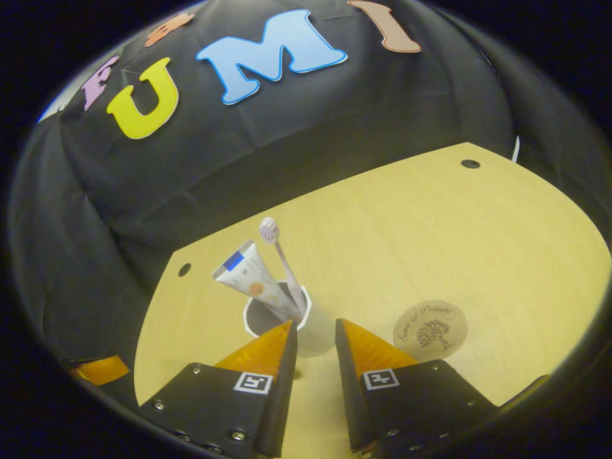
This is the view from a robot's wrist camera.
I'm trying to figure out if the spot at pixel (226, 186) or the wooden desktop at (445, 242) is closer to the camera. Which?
the wooden desktop at (445, 242)
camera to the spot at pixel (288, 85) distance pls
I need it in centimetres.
about 38.5 centimetres
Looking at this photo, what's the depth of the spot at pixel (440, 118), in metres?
about 0.444 metres
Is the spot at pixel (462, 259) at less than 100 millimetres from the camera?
no
